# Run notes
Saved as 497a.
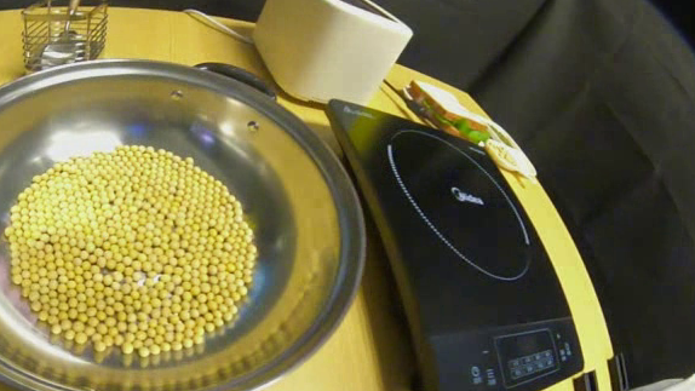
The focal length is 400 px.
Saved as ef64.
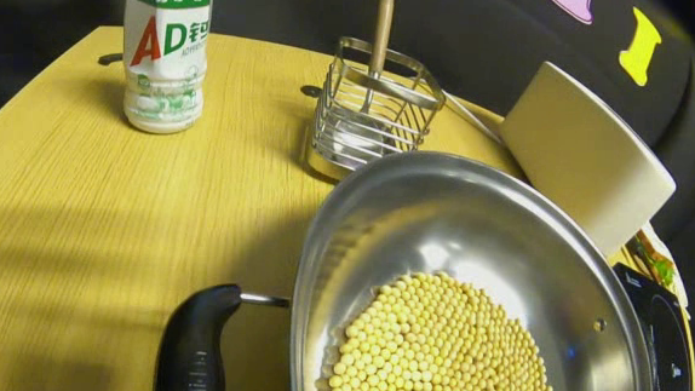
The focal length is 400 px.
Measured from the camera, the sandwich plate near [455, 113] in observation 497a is 60 cm away.
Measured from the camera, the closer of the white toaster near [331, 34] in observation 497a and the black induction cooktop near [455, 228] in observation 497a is the black induction cooktop.
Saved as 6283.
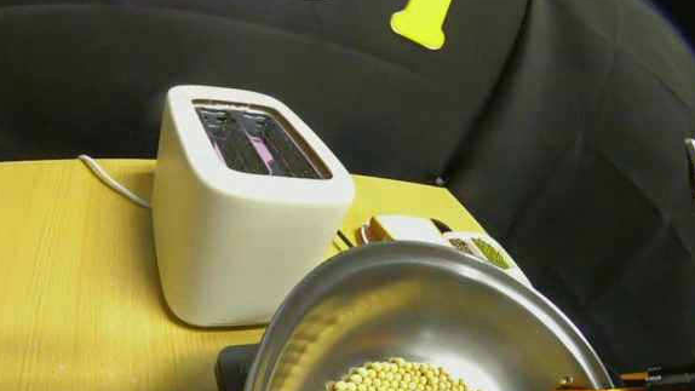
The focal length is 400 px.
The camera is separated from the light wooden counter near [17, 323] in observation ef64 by 13 cm.
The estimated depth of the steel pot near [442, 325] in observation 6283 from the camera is 25 cm.
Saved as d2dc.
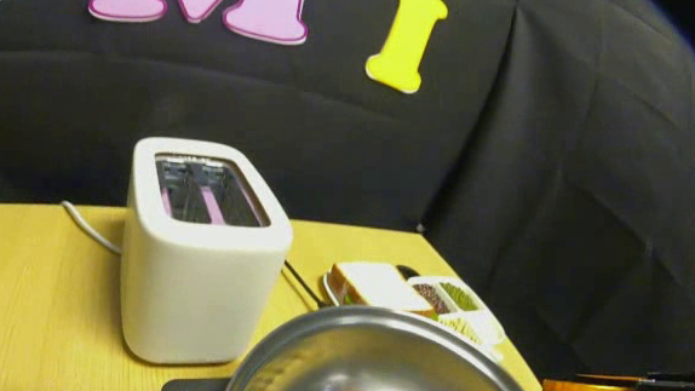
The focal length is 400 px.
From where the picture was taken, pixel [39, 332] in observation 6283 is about 22 cm away.
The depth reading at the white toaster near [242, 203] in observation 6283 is 24 cm.
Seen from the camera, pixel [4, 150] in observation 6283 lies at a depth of 47 cm.
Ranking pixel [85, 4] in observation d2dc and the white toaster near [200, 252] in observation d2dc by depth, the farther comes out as pixel [85, 4] in observation d2dc.
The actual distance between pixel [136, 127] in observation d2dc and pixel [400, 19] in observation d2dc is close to 58 cm.
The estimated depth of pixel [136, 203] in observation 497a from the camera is 25 cm.
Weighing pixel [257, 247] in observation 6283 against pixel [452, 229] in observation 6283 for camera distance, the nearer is pixel [257, 247] in observation 6283.
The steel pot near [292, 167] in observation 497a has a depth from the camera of 29 cm.
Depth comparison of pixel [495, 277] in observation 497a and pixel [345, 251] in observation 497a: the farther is pixel [495, 277] in observation 497a.
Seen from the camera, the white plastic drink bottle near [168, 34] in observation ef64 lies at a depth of 22 cm.
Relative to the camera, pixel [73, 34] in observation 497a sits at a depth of 31 cm.
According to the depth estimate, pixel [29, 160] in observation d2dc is 51 cm from the camera.
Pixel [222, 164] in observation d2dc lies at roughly 41 cm from the camera.
